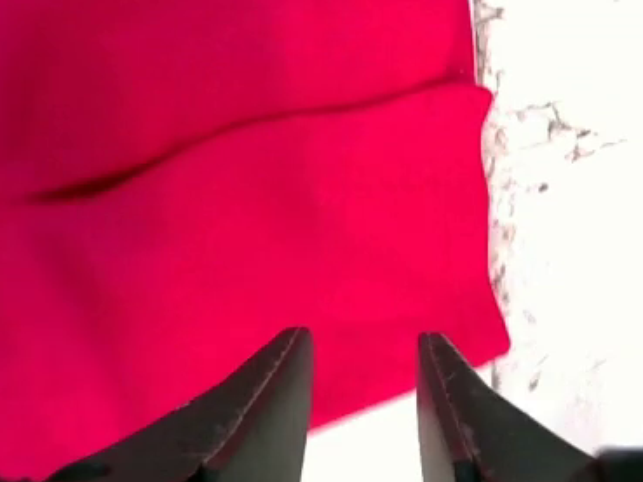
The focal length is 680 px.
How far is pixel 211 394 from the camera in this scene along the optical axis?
0.352 ft

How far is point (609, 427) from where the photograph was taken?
390 millimetres

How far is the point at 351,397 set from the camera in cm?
29.8

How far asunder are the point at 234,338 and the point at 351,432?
8.0 centimetres

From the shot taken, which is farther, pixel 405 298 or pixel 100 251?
pixel 405 298

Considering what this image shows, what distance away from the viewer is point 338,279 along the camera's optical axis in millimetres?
278

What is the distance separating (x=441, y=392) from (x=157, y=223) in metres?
0.15

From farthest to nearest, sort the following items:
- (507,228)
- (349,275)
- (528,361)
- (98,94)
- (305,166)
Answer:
(528,361)
(507,228)
(349,275)
(305,166)
(98,94)

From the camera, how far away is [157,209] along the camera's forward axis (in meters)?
0.24

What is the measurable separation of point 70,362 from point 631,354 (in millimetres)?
302

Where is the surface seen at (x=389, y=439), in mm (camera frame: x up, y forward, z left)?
(-94, 317, -32)

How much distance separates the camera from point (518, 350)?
0.34 m

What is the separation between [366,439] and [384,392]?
0.03 m

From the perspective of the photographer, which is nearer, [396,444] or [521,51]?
[521,51]

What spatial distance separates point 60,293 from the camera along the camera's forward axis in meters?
0.23

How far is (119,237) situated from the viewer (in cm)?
23.4

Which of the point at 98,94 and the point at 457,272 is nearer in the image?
the point at 98,94

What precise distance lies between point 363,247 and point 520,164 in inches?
3.33

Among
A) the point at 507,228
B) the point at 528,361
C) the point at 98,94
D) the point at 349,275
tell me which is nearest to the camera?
the point at 98,94

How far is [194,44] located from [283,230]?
7.4 centimetres

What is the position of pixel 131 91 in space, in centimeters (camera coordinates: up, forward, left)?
(4.7, 22.1, 5.9)

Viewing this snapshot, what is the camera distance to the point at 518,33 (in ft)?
0.92

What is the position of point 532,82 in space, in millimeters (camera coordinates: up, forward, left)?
(69, 292, -92)
